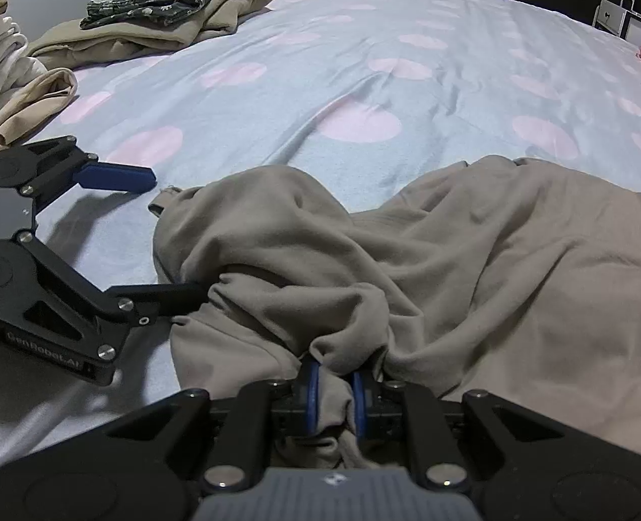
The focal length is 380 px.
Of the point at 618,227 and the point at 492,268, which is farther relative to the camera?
the point at 618,227

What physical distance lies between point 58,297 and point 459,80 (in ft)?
1.356

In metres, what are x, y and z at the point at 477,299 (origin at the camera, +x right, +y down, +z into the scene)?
(0.063, 0.015, 0.142)

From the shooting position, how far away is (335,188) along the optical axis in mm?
232

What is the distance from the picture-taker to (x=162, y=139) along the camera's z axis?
282 millimetres

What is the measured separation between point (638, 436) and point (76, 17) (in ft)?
6.868

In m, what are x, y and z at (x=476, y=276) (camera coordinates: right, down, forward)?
(0.063, 0.006, 0.143)

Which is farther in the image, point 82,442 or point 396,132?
point 396,132

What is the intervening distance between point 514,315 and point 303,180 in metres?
0.106

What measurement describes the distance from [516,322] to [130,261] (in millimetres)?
202

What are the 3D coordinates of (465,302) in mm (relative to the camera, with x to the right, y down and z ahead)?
(57, 16, 141)

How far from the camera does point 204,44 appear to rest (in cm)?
45.4

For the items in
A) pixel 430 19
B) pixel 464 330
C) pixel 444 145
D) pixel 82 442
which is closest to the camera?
pixel 82 442

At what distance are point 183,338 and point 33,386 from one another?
98mm

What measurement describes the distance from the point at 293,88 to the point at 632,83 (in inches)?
26.87

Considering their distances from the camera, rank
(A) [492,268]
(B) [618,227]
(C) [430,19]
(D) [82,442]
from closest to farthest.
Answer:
1. (D) [82,442]
2. (A) [492,268]
3. (B) [618,227]
4. (C) [430,19]

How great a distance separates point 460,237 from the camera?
162 millimetres

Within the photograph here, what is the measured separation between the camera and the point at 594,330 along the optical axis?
0.428 feet

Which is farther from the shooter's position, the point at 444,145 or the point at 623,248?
the point at 444,145

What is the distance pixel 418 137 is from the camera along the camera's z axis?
10.79 inches

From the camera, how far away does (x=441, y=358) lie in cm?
11.3

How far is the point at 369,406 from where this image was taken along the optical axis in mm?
94

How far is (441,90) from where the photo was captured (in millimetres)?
341
